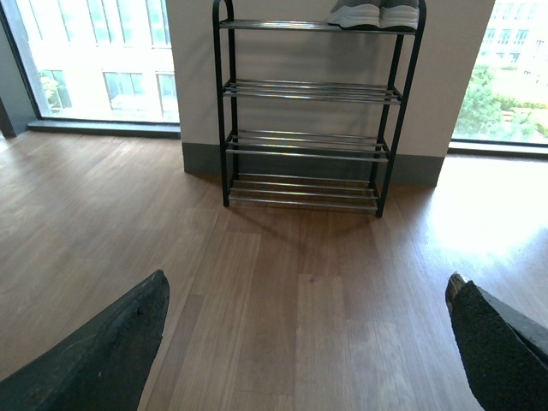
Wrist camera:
Roughly how far is pixel 491,79 from pixel 455,299 in the actual scene?
a. 1.7 meters
b. 3.0 meters
-> a.
Tell me the distance between the camera and pixel 455,299. Give it in meters.
-> 0.1 meters
how far away is pixel 496,164 from the camera in this shot
a. 0.7 meters
b. 3.1 meters
c. 1.4 meters
-> c.
What distance is there between pixel 68,133 and pixel 496,164?
a. 1.3 meters
b. 2.0 meters
-> b.
Tell me by how much pixel 39,44 is farther from the camera than pixel 323,199.
a. 0.5 meters
b. 0.3 meters
-> a.
Does the camera see pixel 490,310 from a shorter distance than pixel 68,133?
a. No
b. Yes
-> b.
Checking: how far is pixel 491,79 from my camera right now?
a. 1.5 meters
b. 0.7 meters
c. 3.0 meters
d. 6.0 meters
-> a.
Any idea how far pixel 490,310 is from pixel 323,199?
a. 1.6 meters
b. 2.5 meters
c. 3.7 meters
d. 1.1 meters
-> d.
